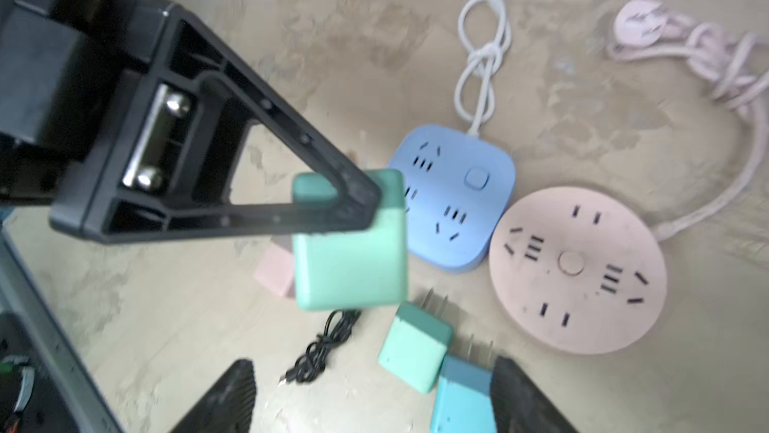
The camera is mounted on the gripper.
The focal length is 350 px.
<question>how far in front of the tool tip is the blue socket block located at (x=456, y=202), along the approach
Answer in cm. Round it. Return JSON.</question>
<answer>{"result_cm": 16}</answer>
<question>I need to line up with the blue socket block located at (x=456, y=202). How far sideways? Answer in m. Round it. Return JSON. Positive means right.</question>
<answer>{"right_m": 0.07}</answer>
